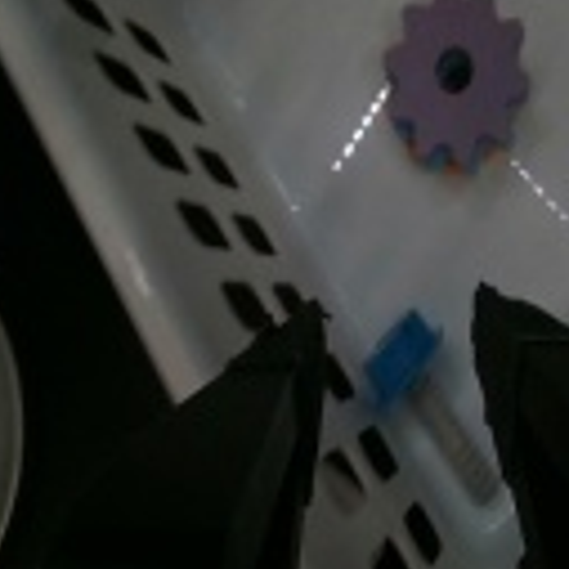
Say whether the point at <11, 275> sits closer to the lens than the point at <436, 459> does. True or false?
false

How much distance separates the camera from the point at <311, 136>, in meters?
Looks like 0.301m.

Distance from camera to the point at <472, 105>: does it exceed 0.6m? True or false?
false

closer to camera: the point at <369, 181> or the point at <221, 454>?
The point at <221, 454> is closer to the camera.

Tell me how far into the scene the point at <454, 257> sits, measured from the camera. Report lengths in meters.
That's 0.276m.

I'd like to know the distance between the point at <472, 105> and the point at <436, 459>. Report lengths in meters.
It's about 0.104m.

